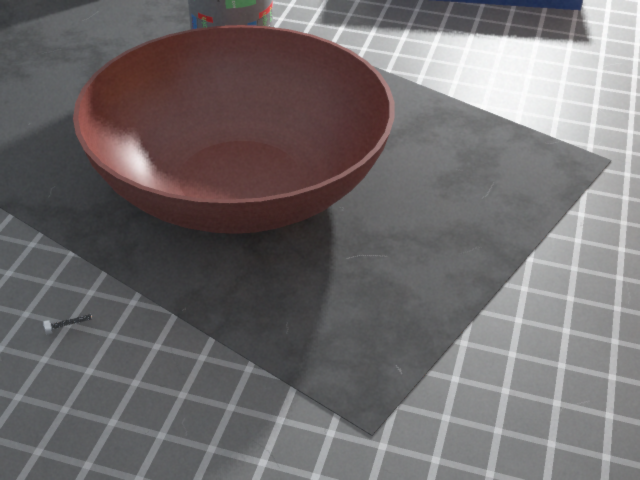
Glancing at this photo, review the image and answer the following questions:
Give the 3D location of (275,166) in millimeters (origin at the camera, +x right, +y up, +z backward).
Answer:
(-29, 48, -594)

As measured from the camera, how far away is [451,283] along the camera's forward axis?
0.521 meters

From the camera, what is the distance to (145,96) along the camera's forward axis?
60.4cm

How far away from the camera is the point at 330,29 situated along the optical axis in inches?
29.25

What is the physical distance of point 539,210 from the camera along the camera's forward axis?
0.572 meters

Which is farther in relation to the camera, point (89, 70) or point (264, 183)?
point (89, 70)

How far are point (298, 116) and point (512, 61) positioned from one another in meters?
0.196

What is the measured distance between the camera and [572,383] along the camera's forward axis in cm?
46.9

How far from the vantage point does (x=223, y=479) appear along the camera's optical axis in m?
0.422

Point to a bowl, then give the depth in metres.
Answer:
(234, 126), 0.624 metres

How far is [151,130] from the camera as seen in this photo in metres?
0.601

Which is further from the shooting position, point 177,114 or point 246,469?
point 177,114

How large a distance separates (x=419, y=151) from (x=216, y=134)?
0.454ft

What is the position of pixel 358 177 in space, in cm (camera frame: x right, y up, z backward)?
(2.2, 3.5, -51.3)

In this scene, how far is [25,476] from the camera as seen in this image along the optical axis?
1.382ft

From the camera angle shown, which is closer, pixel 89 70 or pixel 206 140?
pixel 206 140

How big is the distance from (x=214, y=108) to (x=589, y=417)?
1.061ft

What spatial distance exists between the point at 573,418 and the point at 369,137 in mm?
216
